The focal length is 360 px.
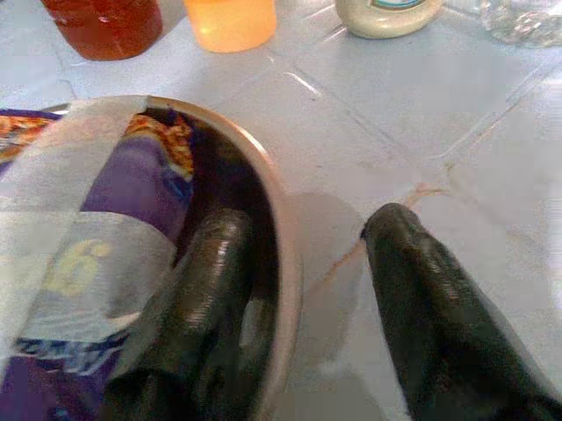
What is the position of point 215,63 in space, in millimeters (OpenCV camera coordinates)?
(-38, -83, 205)

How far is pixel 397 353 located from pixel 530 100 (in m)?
0.13

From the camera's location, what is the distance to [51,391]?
0.252 feet

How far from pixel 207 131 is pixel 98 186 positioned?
4.0cm

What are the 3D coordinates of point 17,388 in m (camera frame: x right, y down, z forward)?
(-0.056, 0.038, 0.076)

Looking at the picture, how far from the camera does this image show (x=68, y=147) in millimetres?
110

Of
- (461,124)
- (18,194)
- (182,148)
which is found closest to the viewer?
(18,194)

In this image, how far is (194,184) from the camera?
0.411 ft

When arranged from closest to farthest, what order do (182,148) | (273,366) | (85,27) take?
(273,366) → (182,148) → (85,27)

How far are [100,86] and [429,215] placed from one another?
0.19m

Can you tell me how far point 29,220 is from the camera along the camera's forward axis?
0.302 feet

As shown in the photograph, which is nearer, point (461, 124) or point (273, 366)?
point (273, 366)

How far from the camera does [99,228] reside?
9.2 cm

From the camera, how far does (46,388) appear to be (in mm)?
77

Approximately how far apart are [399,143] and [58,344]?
0.435ft

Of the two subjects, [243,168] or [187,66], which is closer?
[243,168]

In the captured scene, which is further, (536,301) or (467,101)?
(467,101)

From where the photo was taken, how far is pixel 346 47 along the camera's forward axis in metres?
0.20

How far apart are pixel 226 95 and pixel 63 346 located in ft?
0.46

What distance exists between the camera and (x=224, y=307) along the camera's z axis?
0.213 ft

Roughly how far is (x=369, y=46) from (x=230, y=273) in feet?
0.55

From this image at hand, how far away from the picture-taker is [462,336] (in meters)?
0.06

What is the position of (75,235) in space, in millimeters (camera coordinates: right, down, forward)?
(-53, 7, 91)
